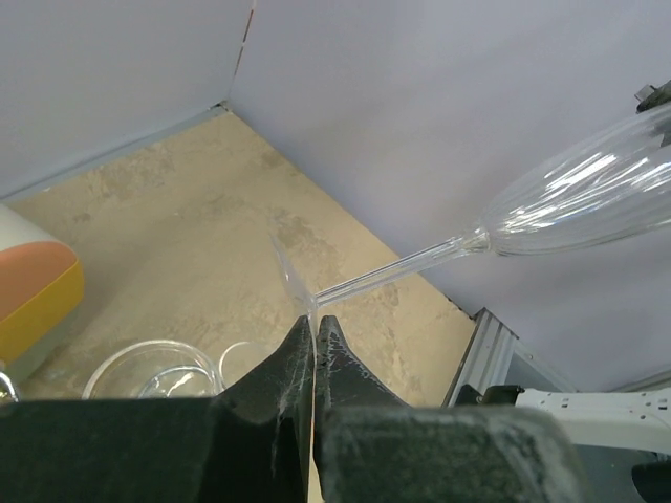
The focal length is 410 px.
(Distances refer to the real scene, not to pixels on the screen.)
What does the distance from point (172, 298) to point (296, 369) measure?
0.566 meters

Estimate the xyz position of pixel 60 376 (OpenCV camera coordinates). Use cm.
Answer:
(-34.1, 14.8, 49.0)

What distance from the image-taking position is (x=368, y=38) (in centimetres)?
69.7

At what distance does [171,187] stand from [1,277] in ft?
1.381

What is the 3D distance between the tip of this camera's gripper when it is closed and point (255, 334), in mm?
508

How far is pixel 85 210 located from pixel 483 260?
28.12 inches

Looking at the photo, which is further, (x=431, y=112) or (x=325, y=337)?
(x=431, y=112)

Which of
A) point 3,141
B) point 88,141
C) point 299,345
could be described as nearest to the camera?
point 299,345

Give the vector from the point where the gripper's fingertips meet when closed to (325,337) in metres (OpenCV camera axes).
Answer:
(0.004, -0.001, -0.032)

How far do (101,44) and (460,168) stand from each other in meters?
0.593

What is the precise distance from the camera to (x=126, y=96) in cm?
66.0

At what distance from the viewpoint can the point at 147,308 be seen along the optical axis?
580 mm

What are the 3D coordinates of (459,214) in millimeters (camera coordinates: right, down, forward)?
(230, -79, 788)

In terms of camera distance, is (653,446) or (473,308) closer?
(653,446)

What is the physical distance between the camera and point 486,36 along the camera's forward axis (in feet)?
1.991

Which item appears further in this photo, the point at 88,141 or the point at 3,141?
the point at 88,141

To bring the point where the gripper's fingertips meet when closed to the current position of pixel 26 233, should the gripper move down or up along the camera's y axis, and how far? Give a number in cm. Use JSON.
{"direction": "up", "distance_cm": 4.3}

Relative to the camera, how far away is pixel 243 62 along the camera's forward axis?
0.853 metres

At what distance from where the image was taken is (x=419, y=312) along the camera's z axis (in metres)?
0.809

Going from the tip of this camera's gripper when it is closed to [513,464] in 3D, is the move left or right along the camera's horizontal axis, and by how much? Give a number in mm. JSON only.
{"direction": "right", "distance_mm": 21}

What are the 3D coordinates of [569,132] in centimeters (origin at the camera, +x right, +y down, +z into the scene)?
(35.1, -18.8, 61.9)

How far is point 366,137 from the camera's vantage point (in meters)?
0.801

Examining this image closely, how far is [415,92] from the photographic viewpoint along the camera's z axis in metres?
0.706

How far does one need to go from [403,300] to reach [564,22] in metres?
0.515

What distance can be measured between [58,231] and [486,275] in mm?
757

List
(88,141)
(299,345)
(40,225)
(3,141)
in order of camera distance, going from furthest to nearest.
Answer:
(88,141)
(40,225)
(3,141)
(299,345)

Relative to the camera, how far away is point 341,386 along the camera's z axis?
8.3 cm
